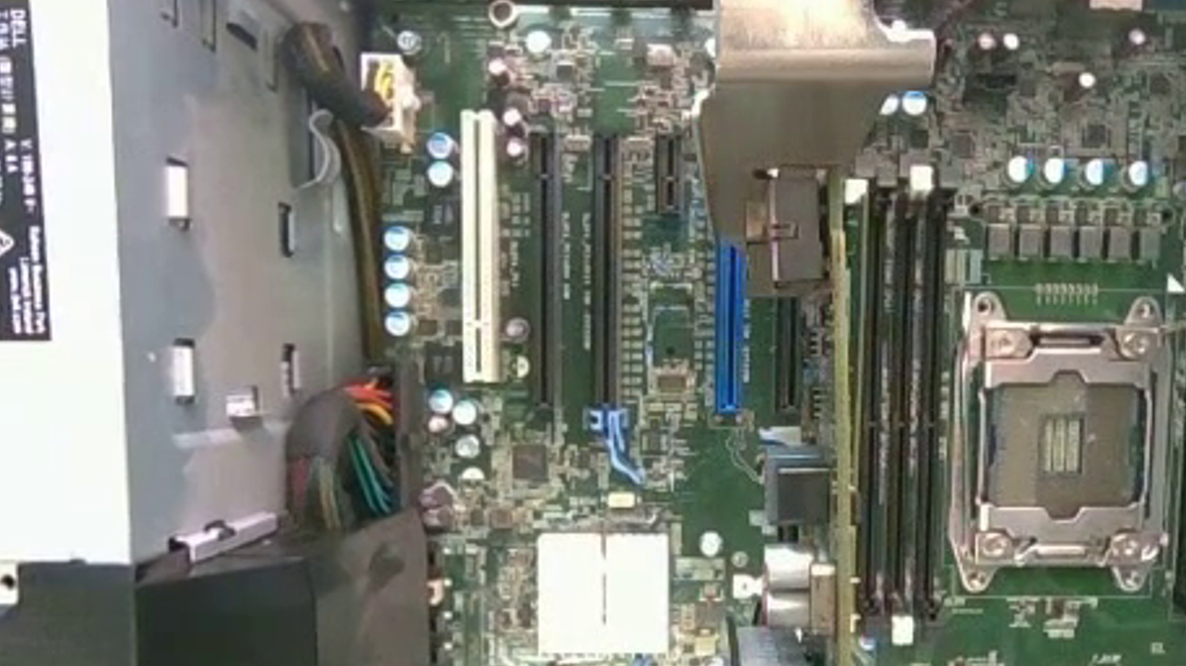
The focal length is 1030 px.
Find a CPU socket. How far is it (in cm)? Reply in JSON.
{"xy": [1062, 401], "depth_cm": 35.1}
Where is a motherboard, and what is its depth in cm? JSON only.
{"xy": [1080, 219], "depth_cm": 34.7}
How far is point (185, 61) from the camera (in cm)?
22.3
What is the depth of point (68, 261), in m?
0.196
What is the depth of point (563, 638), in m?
0.349
